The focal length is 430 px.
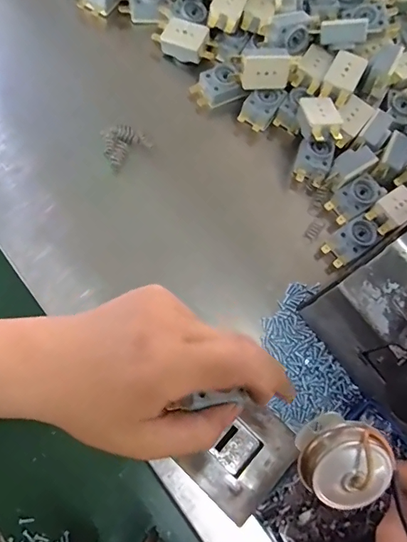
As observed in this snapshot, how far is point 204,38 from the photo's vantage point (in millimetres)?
378

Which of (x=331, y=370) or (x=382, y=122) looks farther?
(x=382, y=122)

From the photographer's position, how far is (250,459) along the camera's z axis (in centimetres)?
27.2

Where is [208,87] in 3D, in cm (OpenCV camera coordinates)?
(0.4, -16.2, 37.8)

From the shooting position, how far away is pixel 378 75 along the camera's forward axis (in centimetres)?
36.4

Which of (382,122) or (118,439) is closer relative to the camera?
(118,439)

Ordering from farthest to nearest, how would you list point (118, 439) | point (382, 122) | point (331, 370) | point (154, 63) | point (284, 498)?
point (154, 63) → point (382, 122) → point (331, 370) → point (284, 498) → point (118, 439)

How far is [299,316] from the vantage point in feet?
1.069

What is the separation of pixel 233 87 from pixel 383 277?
8.48 inches

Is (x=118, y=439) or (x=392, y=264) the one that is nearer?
(x=118, y=439)

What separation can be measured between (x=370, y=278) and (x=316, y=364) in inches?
3.39

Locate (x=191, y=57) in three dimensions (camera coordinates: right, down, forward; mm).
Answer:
(-11, -191, 385)

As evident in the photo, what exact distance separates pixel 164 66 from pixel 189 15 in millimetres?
49

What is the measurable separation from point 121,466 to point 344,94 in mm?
343

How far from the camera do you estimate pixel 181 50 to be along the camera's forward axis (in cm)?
38.3

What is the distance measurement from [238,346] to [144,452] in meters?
0.077

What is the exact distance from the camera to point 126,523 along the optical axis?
29.1cm

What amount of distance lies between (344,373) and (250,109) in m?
0.231

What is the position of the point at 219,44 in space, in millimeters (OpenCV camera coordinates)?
(14, -205, 389)

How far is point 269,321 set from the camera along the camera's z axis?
1.064 feet

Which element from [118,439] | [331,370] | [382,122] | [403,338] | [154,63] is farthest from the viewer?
[154,63]

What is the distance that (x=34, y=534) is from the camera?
0.283m

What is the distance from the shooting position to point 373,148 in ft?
1.201
